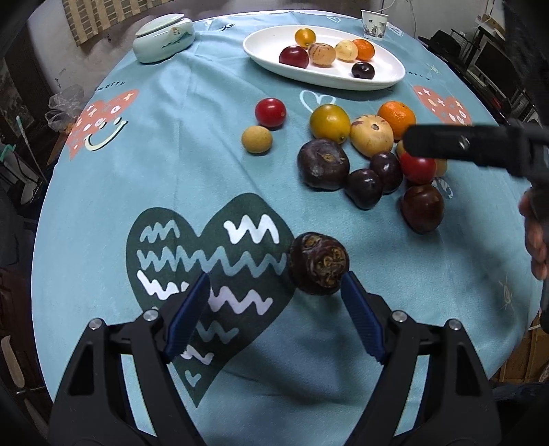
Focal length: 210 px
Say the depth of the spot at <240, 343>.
11.9 cm.
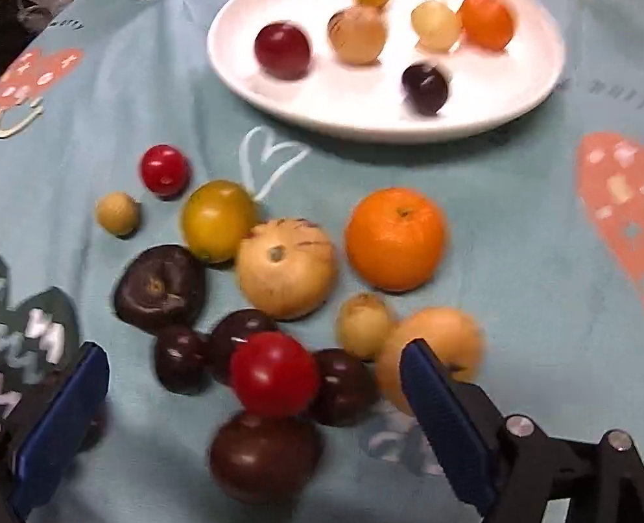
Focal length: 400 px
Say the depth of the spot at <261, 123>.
23.2 cm.
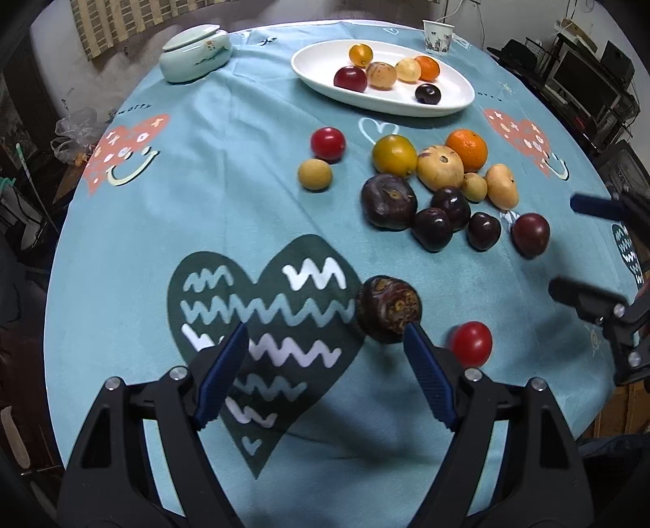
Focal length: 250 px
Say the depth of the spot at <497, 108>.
27.9 cm.
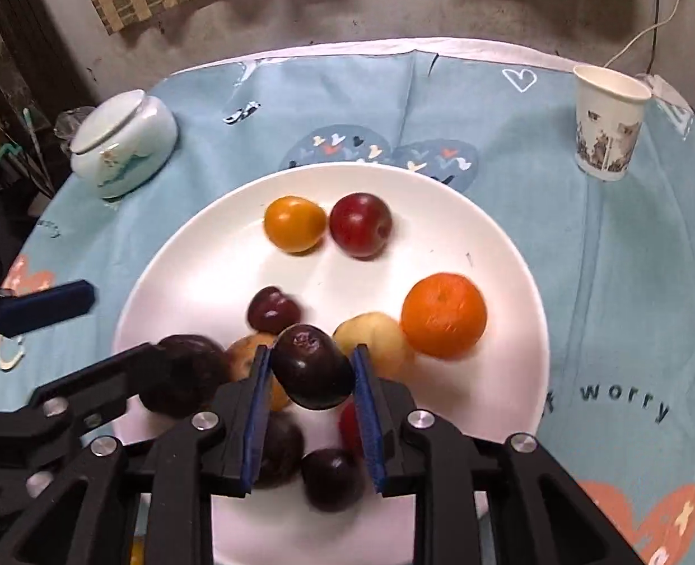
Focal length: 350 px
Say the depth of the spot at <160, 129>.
30.2 cm.
